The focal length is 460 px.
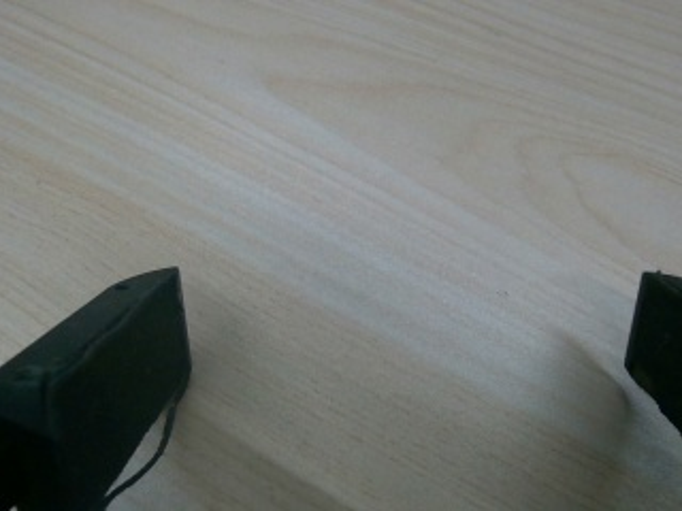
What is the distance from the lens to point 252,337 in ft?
0.333

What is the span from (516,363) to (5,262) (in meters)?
0.118

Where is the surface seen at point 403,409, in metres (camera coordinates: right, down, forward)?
(0.013, 0.032, 0.094)

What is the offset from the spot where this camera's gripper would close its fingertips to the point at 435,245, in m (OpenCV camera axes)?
(0.008, -0.009, 0.000)

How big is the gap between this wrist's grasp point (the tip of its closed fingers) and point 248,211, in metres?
0.042

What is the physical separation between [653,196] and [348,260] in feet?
0.274

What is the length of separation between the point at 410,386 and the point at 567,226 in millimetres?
58

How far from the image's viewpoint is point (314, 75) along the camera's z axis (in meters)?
0.140

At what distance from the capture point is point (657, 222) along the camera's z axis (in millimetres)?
115

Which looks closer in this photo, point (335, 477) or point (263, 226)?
point (335, 477)

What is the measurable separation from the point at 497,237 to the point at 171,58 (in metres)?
0.110

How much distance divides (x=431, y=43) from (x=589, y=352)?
0.104m

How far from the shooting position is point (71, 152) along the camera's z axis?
0.413 feet

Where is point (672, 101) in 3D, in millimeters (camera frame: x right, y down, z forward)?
(101, -47, 135)

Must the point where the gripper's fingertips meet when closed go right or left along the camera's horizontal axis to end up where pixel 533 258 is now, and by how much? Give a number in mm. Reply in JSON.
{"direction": "right", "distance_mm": 32}

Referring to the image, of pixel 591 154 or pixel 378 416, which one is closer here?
pixel 378 416

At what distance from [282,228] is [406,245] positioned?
0.100 feet

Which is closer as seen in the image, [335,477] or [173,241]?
[335,477]

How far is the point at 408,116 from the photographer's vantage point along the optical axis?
0.433 feet

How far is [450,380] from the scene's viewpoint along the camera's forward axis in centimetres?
9.7

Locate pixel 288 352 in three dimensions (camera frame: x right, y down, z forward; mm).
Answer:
(-11, 21, 100)

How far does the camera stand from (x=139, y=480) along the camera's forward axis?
89 mm

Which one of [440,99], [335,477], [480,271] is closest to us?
[335,477]

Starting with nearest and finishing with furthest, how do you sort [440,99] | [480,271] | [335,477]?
1. [335,477]
2. [480,271]
3. [440,99]

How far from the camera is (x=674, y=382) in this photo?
7.2cm

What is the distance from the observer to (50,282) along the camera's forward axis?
10.8 cm

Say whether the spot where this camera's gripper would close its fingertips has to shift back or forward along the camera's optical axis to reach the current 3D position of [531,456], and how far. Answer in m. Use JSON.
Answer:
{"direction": "back", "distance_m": 0.022}
